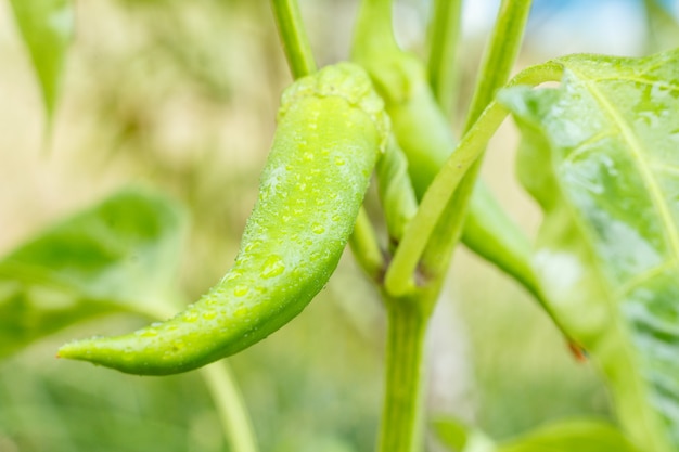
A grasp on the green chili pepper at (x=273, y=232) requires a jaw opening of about 0.7 in.
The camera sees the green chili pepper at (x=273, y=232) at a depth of 9.0 in.
